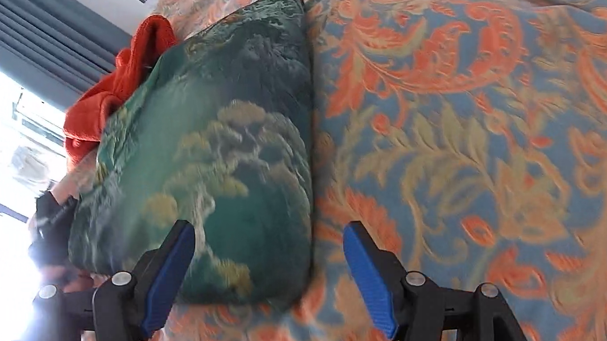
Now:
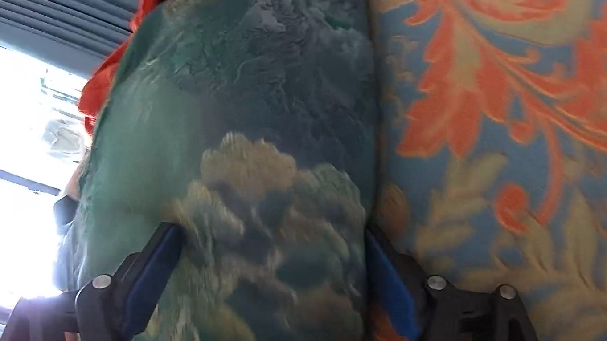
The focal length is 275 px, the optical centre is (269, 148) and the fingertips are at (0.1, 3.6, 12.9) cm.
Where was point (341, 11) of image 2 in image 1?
[289, 51]
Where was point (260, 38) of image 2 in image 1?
[248, 62]
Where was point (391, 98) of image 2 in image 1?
[321, 93]
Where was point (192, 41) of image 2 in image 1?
[211, 64]
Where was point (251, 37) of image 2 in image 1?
[244, 62]
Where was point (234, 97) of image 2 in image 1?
[236, 86]
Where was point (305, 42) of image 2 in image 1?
[269, 65]
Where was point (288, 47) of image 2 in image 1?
[261, 66]
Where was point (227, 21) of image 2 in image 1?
[230, 55]
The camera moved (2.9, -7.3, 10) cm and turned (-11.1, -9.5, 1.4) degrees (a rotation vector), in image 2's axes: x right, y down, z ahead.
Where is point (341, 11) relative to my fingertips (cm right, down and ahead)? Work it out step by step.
Same point in image 1: (289, 51)
Lens distortion: too large to triangulate
Depth ≈ 12.1 cm
Right of the camera ≈ 3.6 cm
Down from the camera ≈ -6.8 cm
Offset = (right, down, depth) − fingertips = (3.6, -6.8, 12.1) − (0.1, 3.6, 12.9) = (3.5, -10.4, -0.8) cm
Would closing now pinch that exact spot? no
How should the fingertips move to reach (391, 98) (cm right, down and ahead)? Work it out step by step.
Same point in image 1: (321, 93)
Lens distortion: small
Without the rotation = (321, 93) rotated by (11.1, 9.5, -1.4) degrees = (373, 28)
Parallax in y = 28 − 98 = -70 px
Pixels from centre = 28 − 148 = -120 px
Depth = (focal length × move down − pixels from centre × move ahead) / parallax = (275 × (-7.3) − (-120) × 10) / (-70) = (-2007.5 − (-1200)) / (-70) = -807.5 / (-70) = 11.5 cm
Right of the camera ≈ 5.6 cm
Down from the camera ≈ -2.3 cm
Offset = (right, down, depth) − fingertips = (5.6, -2.3, 11.5) − (0.1, 3.6, 12.9) = (5.5, -5.9, -1.4) cm
Would closing now pinch that exact spot? no
